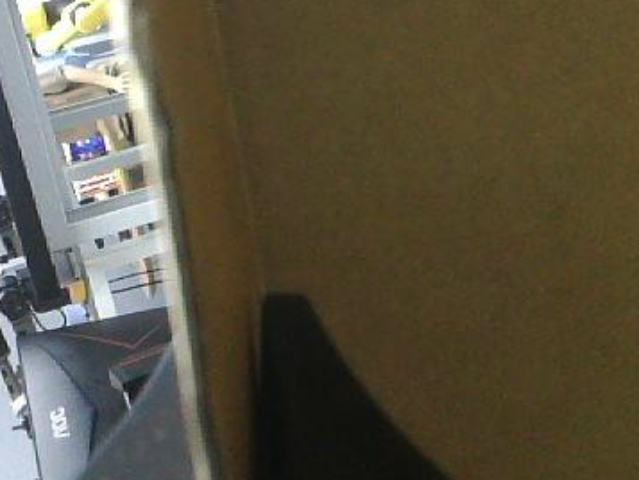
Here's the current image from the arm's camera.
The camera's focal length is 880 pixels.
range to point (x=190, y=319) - 3.2 inches
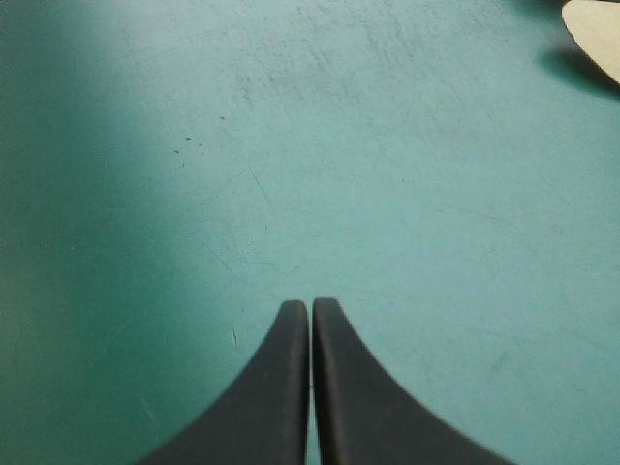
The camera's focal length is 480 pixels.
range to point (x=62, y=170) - 12.7 inches
